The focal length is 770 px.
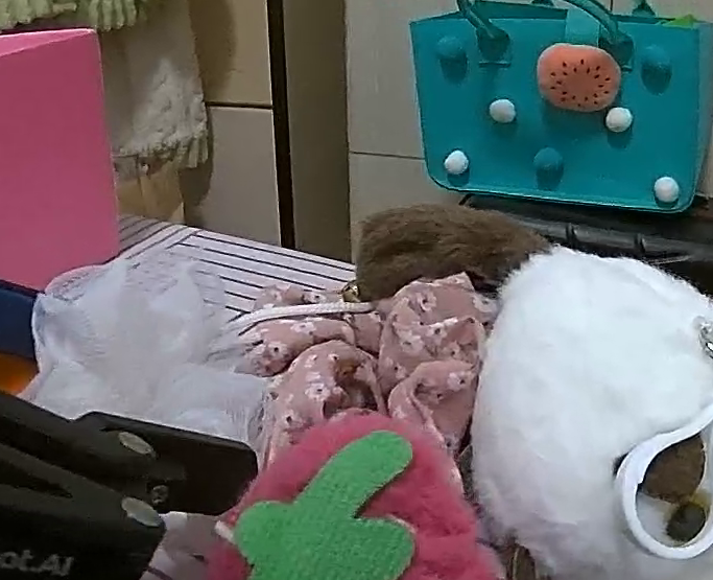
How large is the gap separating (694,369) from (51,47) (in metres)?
0.273

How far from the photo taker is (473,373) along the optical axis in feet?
0.594

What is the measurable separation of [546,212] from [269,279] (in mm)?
535

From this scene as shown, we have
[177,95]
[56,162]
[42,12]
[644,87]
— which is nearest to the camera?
[56,162]

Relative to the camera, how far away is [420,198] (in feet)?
3.519

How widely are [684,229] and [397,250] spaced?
643mm

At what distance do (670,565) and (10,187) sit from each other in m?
0.274

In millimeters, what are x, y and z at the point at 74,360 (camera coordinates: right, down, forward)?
(-68, 15, 180)

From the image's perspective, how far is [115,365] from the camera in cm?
18.0

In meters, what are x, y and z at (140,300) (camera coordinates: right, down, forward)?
(-0.054, 0.002, 0.191)

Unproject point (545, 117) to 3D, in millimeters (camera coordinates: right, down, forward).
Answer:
(193, -182, 778)

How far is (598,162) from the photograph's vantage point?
774mm

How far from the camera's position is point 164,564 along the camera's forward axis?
0.179 m

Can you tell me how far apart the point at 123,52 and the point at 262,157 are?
292 millimetres

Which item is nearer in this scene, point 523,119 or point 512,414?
point 512,414

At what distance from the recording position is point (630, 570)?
0.144m

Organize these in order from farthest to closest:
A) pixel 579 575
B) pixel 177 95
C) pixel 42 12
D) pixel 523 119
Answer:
pixel 177 95, pixel 42 12, pixel 523 119, pixel 579 575

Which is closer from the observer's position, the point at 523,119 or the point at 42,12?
the point at 523,119

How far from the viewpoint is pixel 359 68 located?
1031mm

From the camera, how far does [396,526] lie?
0.121 metres

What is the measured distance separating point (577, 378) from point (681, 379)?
22 mm

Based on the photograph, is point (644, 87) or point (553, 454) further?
point (644, 87)

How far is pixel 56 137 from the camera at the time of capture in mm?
313
